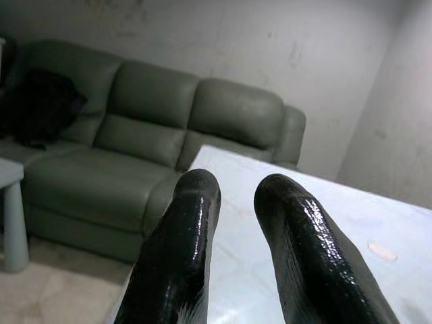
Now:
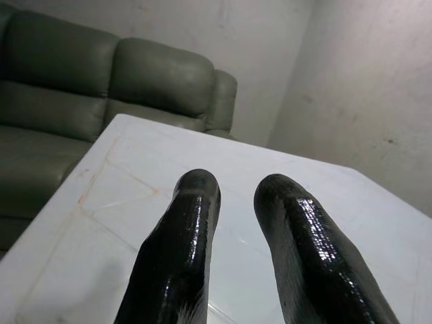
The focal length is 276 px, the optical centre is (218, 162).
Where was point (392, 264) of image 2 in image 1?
out of view
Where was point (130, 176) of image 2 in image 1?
hidden
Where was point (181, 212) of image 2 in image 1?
on the gripper
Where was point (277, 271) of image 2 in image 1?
on the gripper
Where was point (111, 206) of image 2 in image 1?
hidden
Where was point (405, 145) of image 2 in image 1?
out of view
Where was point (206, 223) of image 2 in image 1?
on the gripper
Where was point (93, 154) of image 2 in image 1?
hidden
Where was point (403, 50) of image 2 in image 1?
out of view
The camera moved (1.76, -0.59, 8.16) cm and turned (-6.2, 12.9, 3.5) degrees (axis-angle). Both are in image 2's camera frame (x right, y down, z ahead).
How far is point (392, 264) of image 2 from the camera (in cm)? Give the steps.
In image 1: out of view, so can't triangulate
Depth ≈ 41.1 cm
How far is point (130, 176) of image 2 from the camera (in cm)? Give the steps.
In image 1: hidden, so can't triangulate
Depth ≈ 43.4 cm
